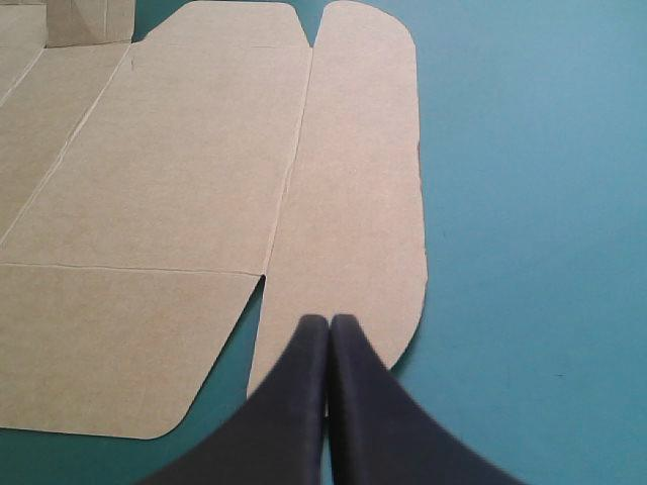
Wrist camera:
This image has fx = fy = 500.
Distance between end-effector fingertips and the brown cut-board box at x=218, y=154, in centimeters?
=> approx 28.4 cm
